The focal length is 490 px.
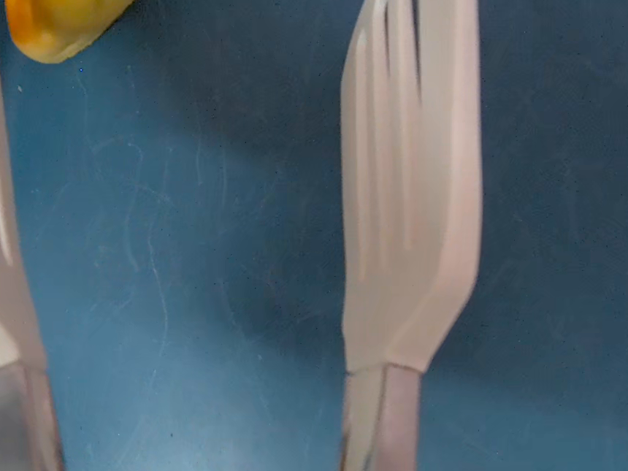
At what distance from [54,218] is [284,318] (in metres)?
0.080

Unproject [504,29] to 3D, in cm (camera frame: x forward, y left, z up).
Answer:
(15.2, -4.9, 5.1)

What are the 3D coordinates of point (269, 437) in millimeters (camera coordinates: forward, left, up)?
(150, 14, -59)

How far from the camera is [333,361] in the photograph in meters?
0.150

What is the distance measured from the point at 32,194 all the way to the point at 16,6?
0.052 metres

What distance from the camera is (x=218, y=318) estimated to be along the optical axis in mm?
149

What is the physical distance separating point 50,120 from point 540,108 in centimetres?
14.3

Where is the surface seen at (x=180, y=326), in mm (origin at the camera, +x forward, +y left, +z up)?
(149, 43, -27)

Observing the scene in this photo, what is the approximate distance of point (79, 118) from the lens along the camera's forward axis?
5.83 inches

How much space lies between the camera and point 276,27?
14.9 centimetres

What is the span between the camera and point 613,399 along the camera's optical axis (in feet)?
0.503

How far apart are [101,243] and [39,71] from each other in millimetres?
55

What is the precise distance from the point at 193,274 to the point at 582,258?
109 mm

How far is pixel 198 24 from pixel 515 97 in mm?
91

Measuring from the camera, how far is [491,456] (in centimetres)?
15.2

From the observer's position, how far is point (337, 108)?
0.150 metres

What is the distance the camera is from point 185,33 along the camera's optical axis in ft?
0.487

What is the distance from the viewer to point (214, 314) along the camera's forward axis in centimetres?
14.9
